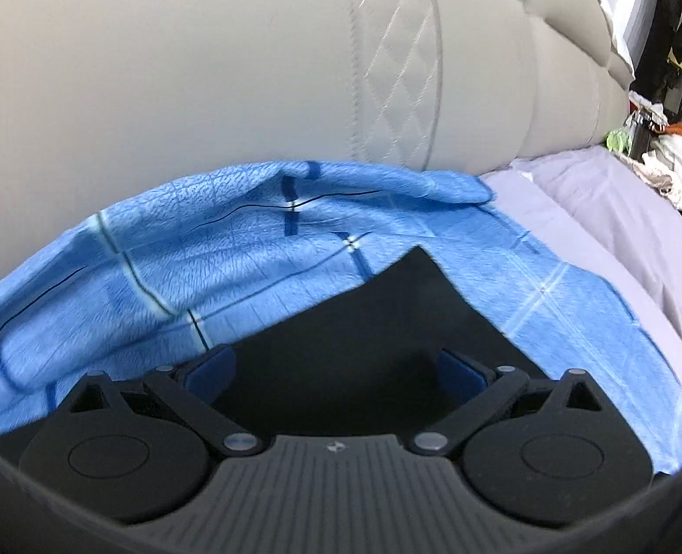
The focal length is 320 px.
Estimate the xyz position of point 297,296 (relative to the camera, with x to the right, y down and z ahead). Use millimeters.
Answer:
(-25, 11, 186)

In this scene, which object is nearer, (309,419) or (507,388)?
(507,388)

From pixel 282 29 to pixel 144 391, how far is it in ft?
0.638

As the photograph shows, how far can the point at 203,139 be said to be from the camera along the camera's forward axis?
161 mm

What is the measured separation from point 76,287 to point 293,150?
15.2 centimetres

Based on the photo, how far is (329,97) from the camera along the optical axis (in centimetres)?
18.8

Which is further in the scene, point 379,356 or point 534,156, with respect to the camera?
point 534,156

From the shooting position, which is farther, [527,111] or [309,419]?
[527,111]

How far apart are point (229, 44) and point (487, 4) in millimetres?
283

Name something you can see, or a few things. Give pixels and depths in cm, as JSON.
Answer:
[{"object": "lilac sheet", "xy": [603, 201], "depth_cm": 41.4}, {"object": "pants", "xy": [384, 314], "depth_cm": 18.5}, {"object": "blue checked sheet", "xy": [188, 249], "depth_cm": 16.2}]

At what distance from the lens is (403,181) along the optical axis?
8.56 inches

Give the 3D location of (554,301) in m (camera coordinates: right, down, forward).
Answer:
(0.160, 0.019, 0.207)

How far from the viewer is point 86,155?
12.7 cm

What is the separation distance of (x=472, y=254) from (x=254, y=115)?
17.3cm

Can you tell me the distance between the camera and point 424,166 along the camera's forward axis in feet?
0.866

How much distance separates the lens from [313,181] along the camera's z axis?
0.184 metres

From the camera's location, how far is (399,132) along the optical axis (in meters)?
0.232

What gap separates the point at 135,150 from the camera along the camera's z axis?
142 mm
